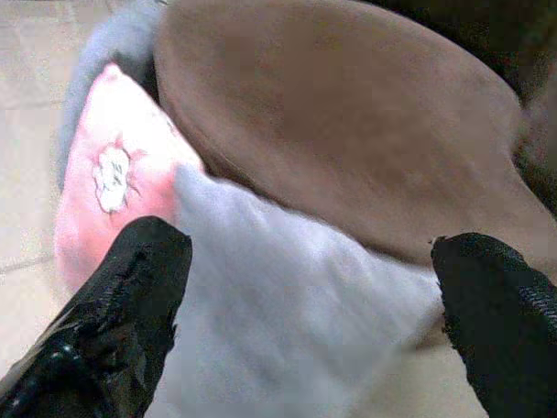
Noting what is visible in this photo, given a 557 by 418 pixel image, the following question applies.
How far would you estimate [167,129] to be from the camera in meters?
0.457

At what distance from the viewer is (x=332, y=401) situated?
0.342 metres

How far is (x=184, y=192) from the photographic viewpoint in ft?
1.191

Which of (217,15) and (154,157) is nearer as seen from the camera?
(154,157)

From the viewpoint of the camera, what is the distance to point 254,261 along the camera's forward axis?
1.057 feet

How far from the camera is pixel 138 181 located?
0.438m

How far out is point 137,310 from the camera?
0.220ft

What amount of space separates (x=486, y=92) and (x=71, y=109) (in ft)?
2.242

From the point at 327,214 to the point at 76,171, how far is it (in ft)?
1.157

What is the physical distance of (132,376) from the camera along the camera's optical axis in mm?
66

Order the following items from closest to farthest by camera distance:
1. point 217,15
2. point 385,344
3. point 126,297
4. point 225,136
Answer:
point 126,297, point 385,344, point 225,136, point 217,15

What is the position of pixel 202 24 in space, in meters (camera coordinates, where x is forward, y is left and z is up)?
(0.560, 0.115, 0.277)

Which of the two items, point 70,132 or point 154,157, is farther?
point 70,132

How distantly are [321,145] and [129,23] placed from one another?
45.7cm

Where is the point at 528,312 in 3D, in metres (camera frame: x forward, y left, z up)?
(0.066, -0.045, -0.018)

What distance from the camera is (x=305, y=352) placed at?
32.0 cm

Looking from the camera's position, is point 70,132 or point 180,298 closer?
point 180,298

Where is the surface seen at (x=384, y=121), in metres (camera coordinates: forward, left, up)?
(0.426, -0.121, 0.100)

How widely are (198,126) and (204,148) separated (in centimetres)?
3.1

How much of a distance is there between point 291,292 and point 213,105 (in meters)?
0.256

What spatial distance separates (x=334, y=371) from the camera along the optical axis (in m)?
0.323

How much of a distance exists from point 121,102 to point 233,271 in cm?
31.5

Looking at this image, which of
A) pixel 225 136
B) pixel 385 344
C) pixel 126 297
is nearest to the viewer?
pixel 126 297
